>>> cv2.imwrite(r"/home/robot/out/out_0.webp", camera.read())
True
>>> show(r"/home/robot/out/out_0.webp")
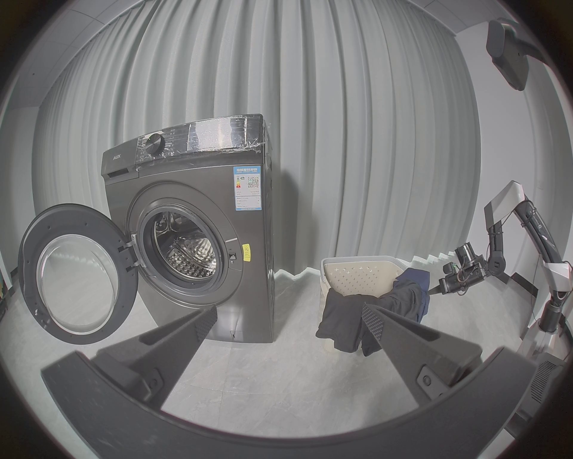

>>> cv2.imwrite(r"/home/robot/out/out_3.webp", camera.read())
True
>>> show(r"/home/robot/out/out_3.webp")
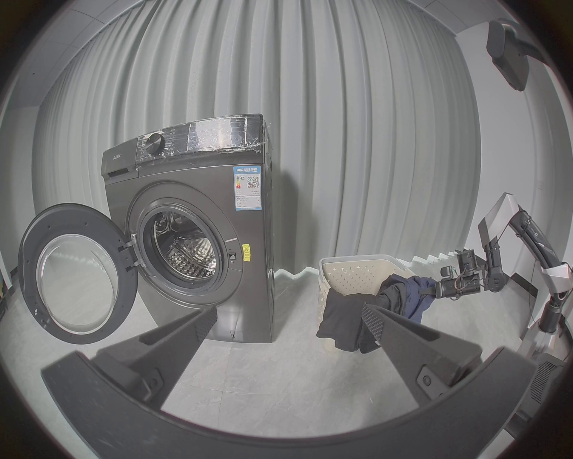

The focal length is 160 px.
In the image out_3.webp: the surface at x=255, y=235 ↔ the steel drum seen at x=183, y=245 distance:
23 in
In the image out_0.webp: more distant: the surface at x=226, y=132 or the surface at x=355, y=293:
the surface at x=355, y=293
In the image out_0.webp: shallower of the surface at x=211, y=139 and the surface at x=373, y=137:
the surface at x=211, y=139
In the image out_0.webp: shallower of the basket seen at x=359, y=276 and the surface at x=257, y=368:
the surface at x=257, y=368
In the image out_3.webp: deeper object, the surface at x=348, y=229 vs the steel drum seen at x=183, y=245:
the surface at x=348, y=229
